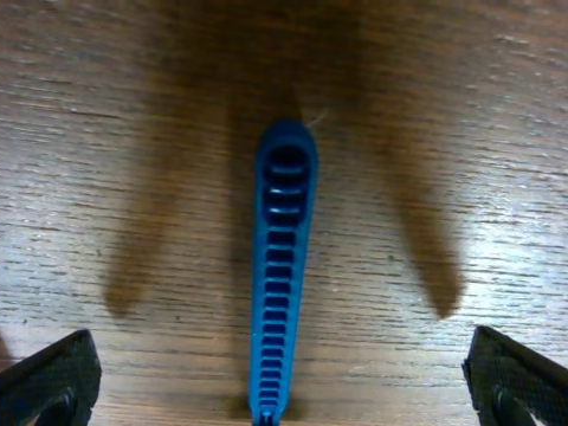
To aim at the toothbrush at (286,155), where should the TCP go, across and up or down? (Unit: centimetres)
0.1 centimeters right / 5.2 centimeters up

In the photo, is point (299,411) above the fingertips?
no

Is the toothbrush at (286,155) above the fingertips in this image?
yes

